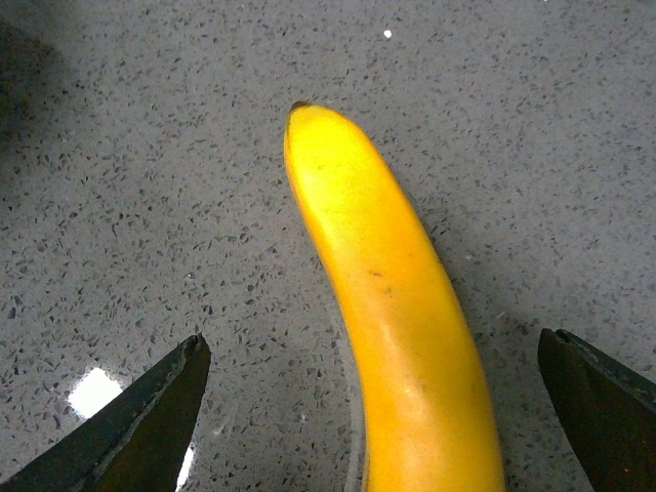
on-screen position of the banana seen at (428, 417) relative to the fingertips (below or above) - Below.
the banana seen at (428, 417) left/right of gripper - Right.
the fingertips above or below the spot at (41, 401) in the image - Above.
